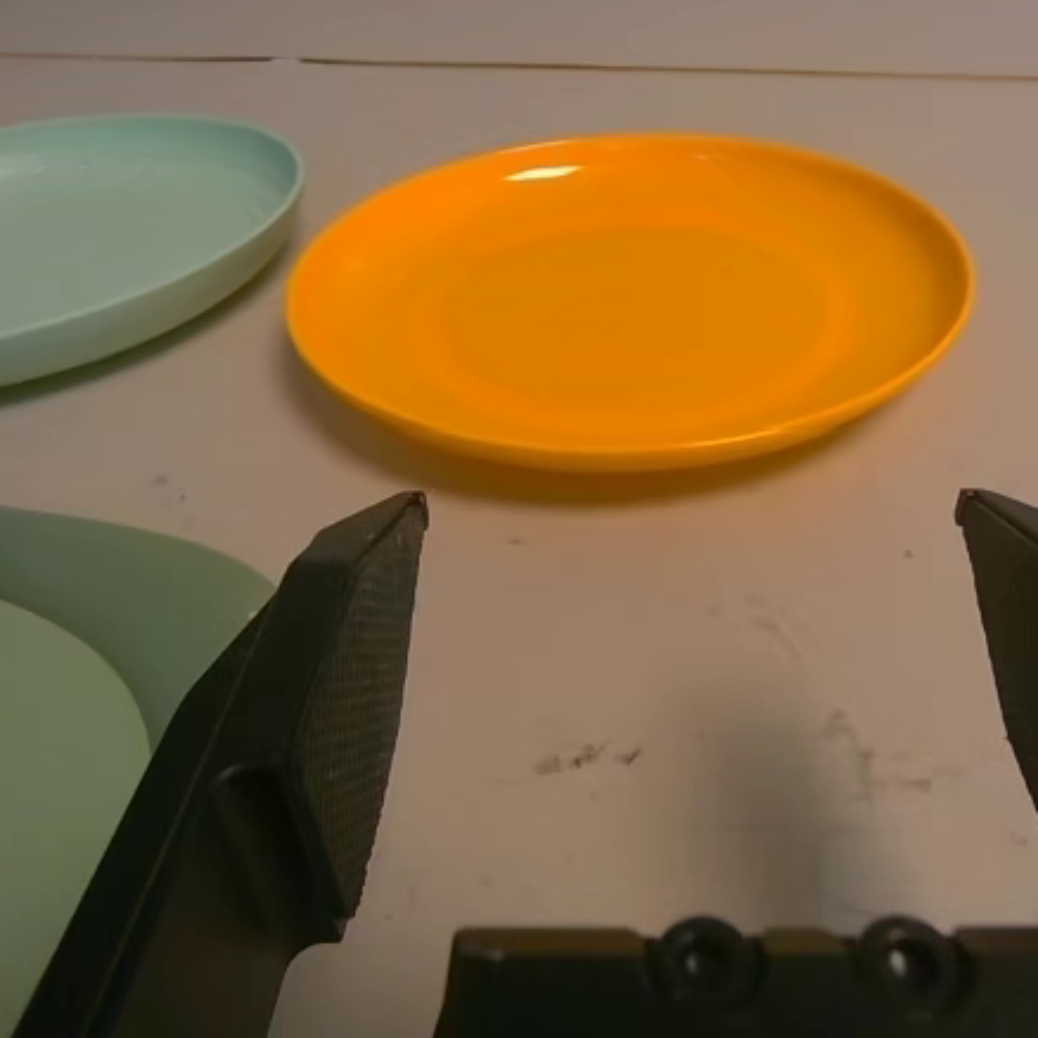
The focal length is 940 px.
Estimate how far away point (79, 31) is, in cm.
54.8
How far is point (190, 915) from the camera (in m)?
0.07
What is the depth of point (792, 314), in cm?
27.5
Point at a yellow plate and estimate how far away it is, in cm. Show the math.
Position in the image: (619, 302)
Edges: (287, 303), (970, 303)
Size in pixels = 970 − 287 = 683 px
Real size ≈ 18.7 cm
Depth = focal length × real size / size in pixels = 940 × 18.7 / 683 = 25.7 cm
